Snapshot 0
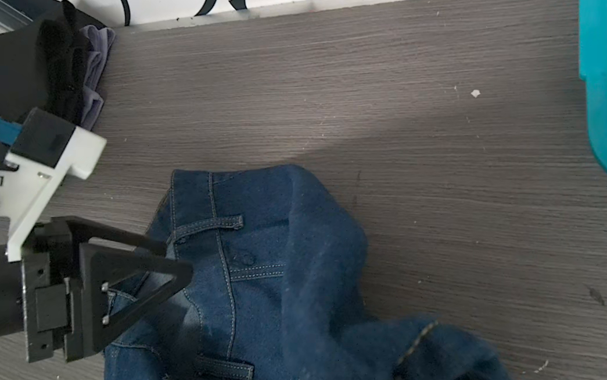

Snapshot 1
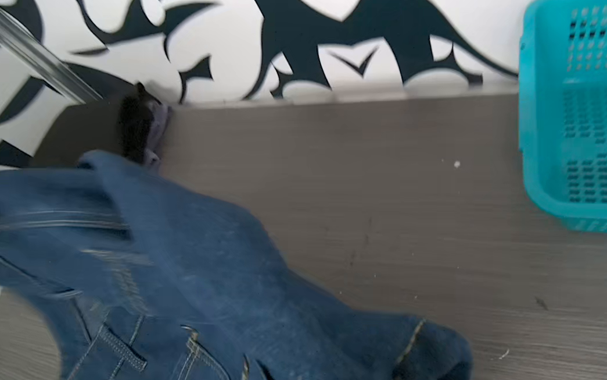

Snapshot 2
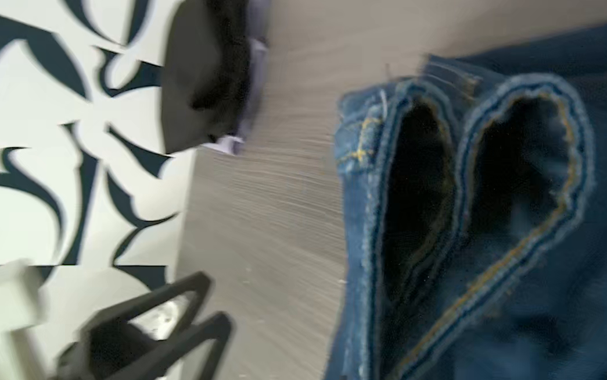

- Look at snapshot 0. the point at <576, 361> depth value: 239 millimetres
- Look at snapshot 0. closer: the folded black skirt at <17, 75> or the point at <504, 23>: the point at <504, 23>
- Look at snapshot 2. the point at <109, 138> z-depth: 727 millimetres
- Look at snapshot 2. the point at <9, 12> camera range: 634 millimetres
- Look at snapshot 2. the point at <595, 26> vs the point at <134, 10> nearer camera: the point at <595, 26>
